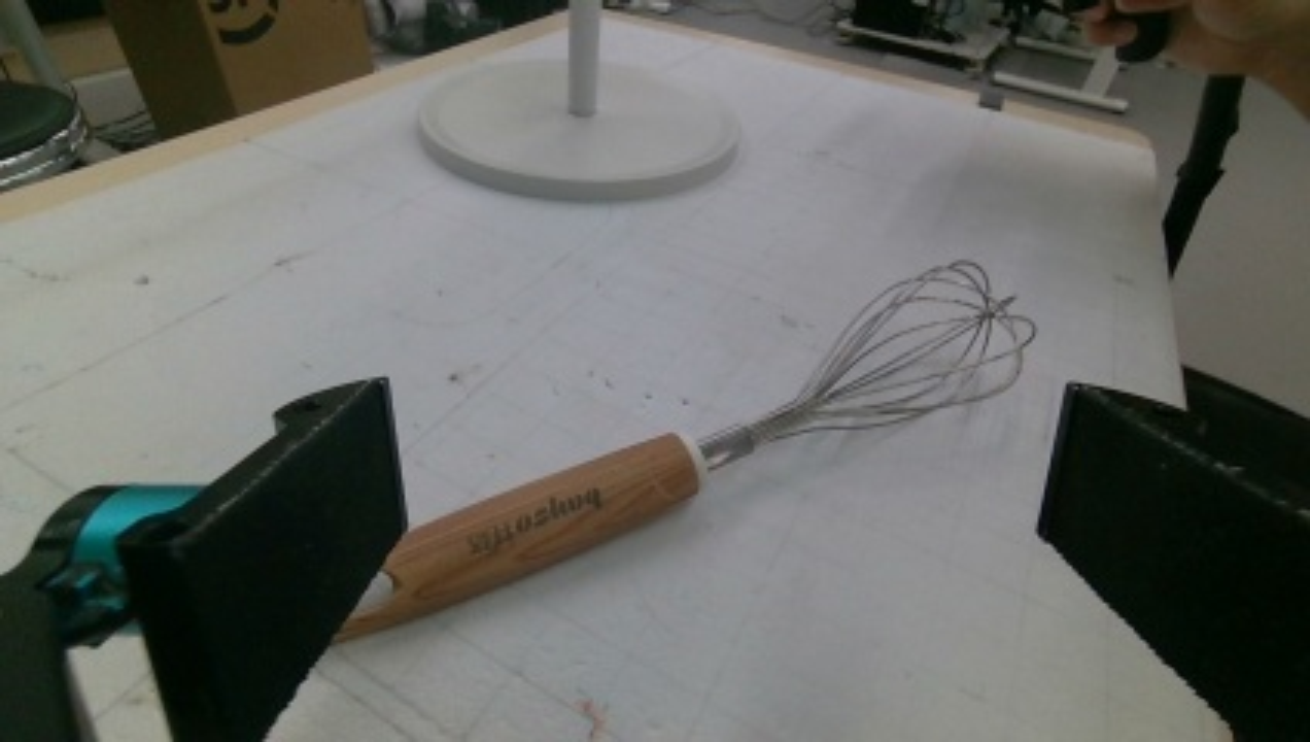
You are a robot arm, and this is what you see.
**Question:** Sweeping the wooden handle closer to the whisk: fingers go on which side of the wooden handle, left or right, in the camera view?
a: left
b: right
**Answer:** a

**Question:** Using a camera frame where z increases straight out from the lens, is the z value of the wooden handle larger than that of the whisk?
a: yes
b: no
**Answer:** b

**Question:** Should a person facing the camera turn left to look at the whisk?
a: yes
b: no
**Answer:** a

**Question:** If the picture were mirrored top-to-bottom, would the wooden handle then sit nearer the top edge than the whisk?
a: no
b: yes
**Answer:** b

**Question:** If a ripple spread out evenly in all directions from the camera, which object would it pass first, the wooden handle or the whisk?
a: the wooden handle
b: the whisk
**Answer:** a

